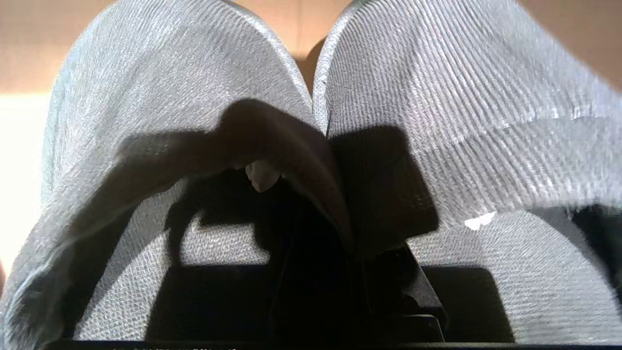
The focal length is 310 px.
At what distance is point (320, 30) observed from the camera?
36.4 cm

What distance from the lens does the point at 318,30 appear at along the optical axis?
1.197ft

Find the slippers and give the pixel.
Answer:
(412,96)
